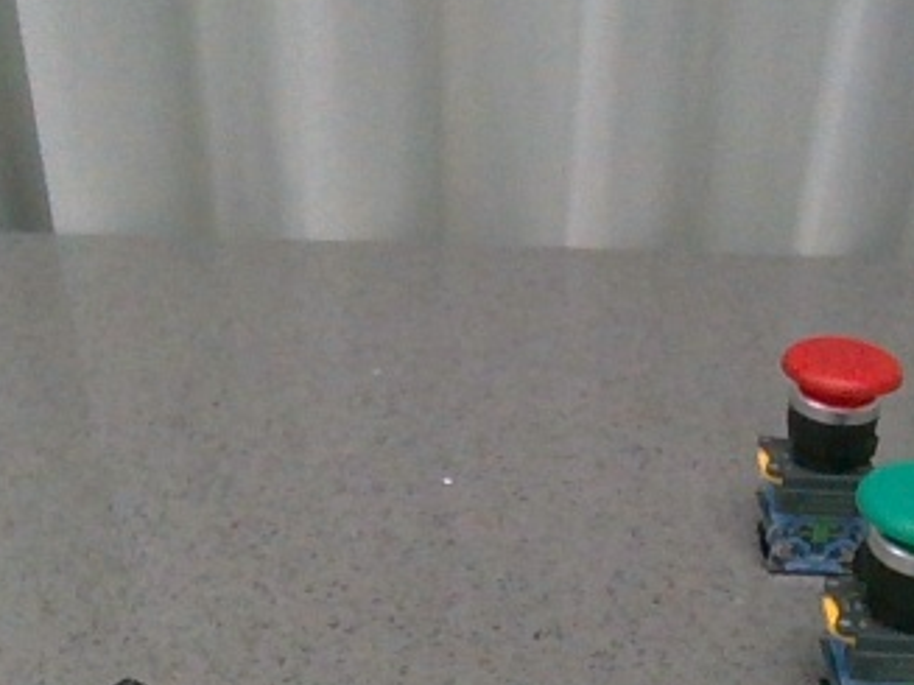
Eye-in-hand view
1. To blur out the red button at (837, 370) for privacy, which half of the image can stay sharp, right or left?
left
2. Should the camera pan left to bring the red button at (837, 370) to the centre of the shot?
no
